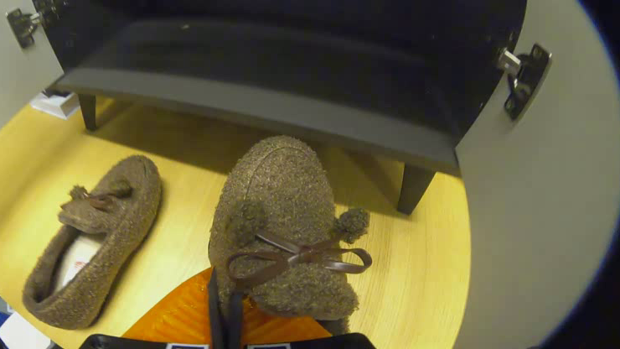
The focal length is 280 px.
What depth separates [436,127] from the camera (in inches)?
9.13

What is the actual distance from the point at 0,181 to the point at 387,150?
53.5 cm

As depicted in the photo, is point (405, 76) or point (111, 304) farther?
point (405, 76)

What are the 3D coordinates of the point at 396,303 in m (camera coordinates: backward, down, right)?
(-0.247, 0.153, 0.105)

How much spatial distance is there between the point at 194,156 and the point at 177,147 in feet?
0.11

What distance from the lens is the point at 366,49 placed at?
1.076 ft

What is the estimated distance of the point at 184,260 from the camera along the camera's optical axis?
0.23 m

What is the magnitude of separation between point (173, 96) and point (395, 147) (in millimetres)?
203

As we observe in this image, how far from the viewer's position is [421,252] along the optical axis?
0.955 feet

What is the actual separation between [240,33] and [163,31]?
0.13m

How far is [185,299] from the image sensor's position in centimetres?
9.8

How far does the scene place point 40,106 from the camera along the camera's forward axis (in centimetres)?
29.9

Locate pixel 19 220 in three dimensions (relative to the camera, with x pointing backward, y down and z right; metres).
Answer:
(-0.182, 0.081, -0.362)

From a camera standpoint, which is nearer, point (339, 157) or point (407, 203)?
point (407, 203)

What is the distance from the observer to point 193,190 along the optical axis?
0.942 ft

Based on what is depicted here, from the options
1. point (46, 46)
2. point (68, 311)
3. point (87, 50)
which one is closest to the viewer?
point (68, 311)

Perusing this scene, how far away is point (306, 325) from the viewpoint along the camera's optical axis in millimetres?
92

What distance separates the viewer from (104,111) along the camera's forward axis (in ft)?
1.11

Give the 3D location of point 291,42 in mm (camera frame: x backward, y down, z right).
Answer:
(-310, -194, -12)

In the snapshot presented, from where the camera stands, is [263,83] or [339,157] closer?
[263,83]

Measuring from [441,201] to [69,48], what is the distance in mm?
559

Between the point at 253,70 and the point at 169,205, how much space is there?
0.636 ft

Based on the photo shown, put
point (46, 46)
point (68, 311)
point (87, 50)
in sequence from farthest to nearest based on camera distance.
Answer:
point (87, 50), point (46, 46), point (68, 311)
